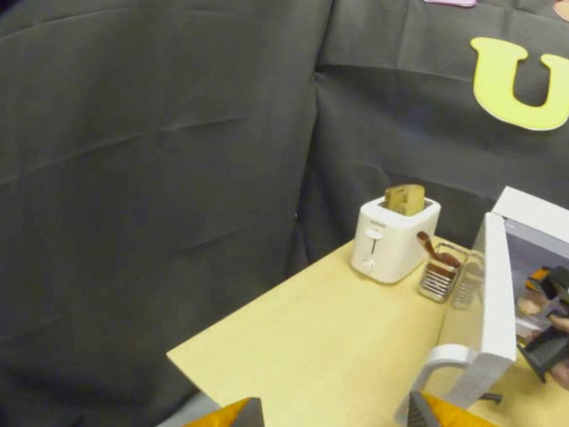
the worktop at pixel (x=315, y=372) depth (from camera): 44 centimetres.
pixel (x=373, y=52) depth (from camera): 88 centimetres.
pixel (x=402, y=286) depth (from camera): 66 centimetres.
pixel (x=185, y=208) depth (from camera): 82 centimetres.
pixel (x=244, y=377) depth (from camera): 43 centimetres.
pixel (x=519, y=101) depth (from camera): 68 centimetres.
